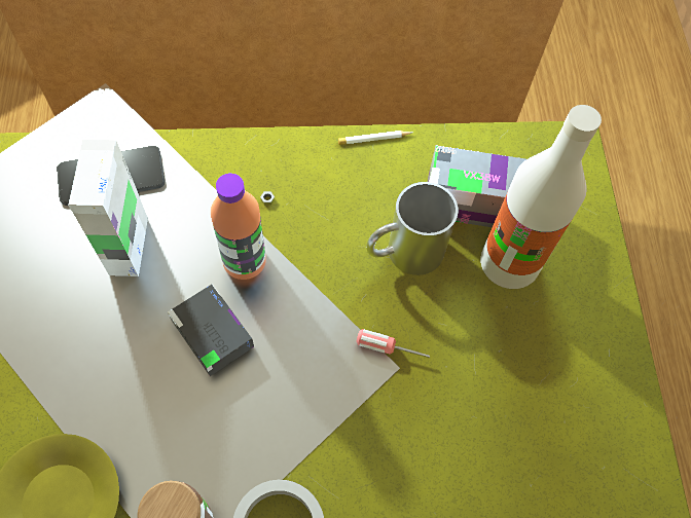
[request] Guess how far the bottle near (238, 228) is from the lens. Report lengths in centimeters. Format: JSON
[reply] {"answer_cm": 83.6}
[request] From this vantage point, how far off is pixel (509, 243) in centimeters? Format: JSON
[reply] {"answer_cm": 87.1}
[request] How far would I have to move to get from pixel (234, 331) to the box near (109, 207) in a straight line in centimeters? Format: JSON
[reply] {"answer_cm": 20.6}
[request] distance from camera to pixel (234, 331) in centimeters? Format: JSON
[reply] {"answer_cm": 88.8}
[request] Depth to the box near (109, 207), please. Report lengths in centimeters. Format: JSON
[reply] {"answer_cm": 81.1}
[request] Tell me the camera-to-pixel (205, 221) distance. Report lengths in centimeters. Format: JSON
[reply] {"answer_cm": 98.6}
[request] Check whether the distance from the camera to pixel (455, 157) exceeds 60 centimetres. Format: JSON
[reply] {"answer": true}
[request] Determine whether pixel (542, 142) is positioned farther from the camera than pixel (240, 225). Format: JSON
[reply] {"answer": true}
